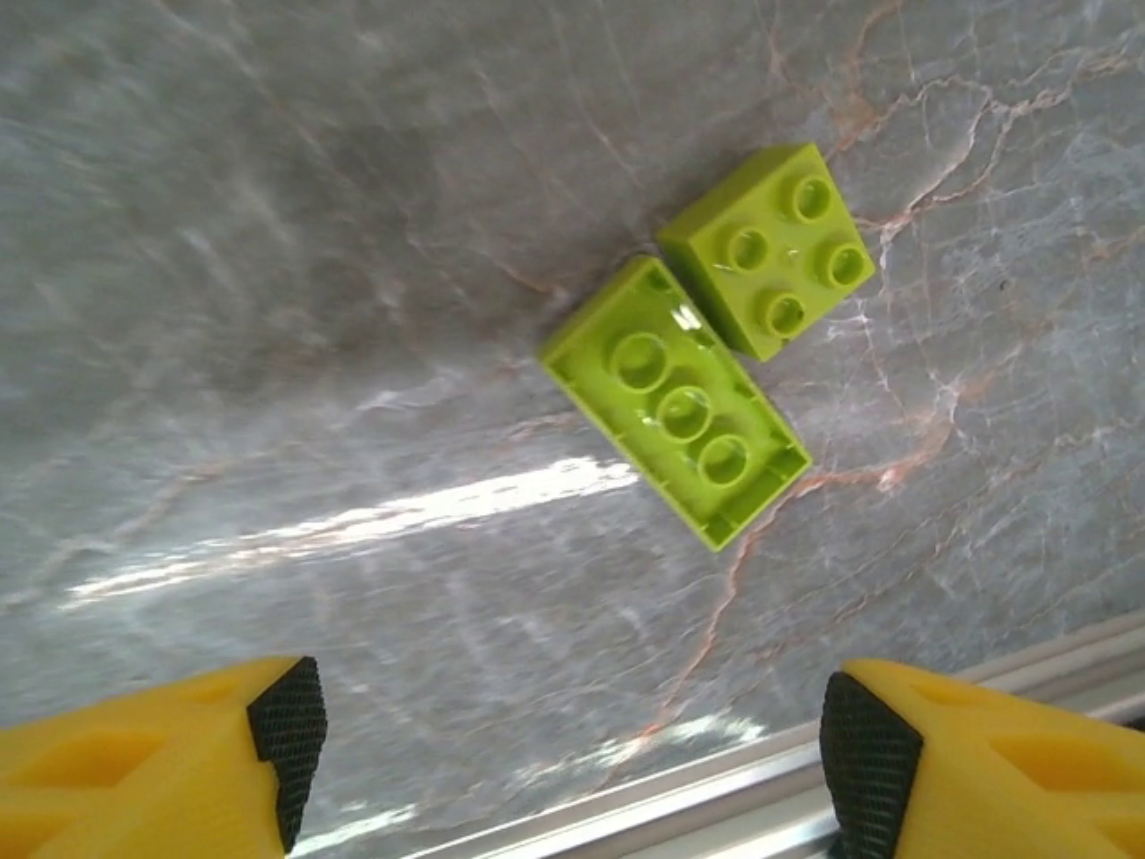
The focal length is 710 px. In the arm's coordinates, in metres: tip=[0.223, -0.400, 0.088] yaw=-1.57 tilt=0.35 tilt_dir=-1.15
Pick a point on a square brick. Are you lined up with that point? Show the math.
Square brick: at (770, 251)
Where the gripper would land: (474, 494)
Error right in the picture: about 0.056 m
Error up in the picture: about 0.052 m
Picture right, in the arm's axes = (cos(yaw), sin(yaw)) = (cos(-1.57), sin(-1.57)) = (0.001, -1.000)
Picture up, in the arm's axes = (-sin(yaw), cos(yaw)) = (1.000, 0.001)
Move = error right * picture right + error up * picture up = 0.056 * (0.001, -1.000) + 0.052 * (1.000, 0.001) = (0.052, -0.056) m
Goal = tip + move = (0.223, -0.400) + (0.052, -0.056) = (0.275, -0.456) m
Length of the move = sqrt(0.052^2 + (-0.056)^2) = 0.076 m
Lined up (within 0.02 m)? 0.076 >= 0.02, so no
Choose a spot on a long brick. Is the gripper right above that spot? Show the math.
Long brick: at (678, 399)
Where the gripper would land: (474, 494)
Error right in the picture: about 0.045 m
Error up in the picture: about 0.020 m
Picture right, in the arm's axes = (cos(yaw), sin(yaw)) = (cos(-1.57), sin(-1.57)) = (0.001, -1.000)
Picture up, in the arm's axes = (-sin(yaw), cos(yaw)) = (1.000, 0.001)
Move = error right * picture right + error up * picture up = 0.045 * (0.001, -1.000) + 0.020 * (1.000, 0.001) = (0.020, -0.045) m
Goal = tip + move = (0.223, -0.400) + (0.020, -0.045) = (0.243, -0.445) m
Length of the move = sqrt(0.020^2 + (-0.045)^2) = 0.049 m
Lined up (within 0.02 m)? 0.049 >= 0.02, so no
